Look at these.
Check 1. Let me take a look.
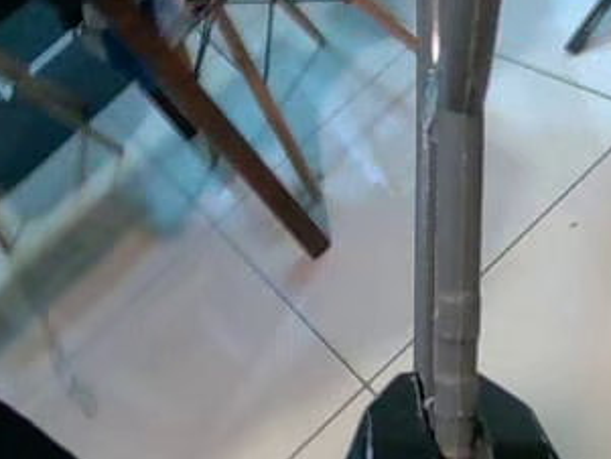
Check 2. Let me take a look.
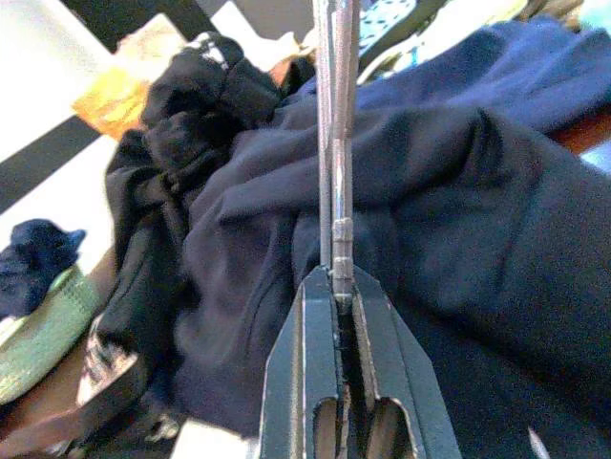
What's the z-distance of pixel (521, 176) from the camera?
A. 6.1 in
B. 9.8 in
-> A.
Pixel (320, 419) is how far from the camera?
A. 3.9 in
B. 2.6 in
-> B.
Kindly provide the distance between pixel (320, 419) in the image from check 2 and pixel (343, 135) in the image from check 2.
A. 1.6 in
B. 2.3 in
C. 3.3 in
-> B.
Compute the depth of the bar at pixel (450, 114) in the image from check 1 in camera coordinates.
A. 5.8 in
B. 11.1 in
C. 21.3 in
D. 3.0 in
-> D.
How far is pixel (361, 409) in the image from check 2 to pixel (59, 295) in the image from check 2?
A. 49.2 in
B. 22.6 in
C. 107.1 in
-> B.
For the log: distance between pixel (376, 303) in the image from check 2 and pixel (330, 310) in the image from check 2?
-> 0.4 in
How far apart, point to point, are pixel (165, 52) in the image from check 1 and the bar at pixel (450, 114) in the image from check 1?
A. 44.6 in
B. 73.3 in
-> A.
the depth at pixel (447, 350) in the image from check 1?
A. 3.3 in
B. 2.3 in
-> A.
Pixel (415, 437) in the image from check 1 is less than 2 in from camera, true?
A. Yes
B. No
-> B.
